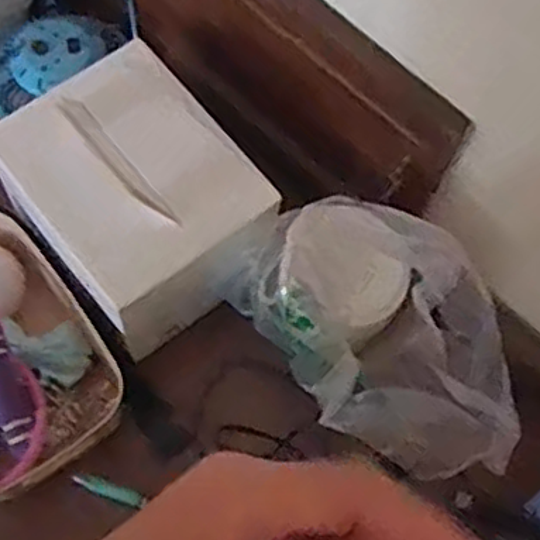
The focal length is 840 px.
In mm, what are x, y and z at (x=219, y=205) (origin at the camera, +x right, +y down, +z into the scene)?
(-36, -45, 588)

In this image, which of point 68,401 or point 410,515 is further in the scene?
point 68,401

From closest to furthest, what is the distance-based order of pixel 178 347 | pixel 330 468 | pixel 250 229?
pixel 330 468 < pixel 250 229 < pixel 178 347

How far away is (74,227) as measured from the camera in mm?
611

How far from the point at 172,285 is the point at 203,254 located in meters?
0.032

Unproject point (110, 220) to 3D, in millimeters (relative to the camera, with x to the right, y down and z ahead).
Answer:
(-116, -36, 608)

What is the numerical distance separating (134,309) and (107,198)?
87 millimetres

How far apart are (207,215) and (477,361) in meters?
0.233

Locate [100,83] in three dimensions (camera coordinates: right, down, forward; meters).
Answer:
(-0.129, -0.141, 0.641)

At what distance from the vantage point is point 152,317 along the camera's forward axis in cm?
62.1

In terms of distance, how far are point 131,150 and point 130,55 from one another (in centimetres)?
7.1

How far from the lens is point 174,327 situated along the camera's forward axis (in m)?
0.669

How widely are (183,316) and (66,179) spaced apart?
0.142 m

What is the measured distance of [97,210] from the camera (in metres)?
0.611

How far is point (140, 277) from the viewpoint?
1.933 feet

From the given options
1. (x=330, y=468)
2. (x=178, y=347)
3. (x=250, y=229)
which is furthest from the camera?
(x=178, y=347)

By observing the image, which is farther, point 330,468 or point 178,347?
point 178,347

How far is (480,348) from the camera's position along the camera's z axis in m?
0.431

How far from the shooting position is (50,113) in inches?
24.46

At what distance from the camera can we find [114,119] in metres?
0.639

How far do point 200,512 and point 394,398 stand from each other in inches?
10.31

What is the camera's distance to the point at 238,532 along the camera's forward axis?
231 millimetres
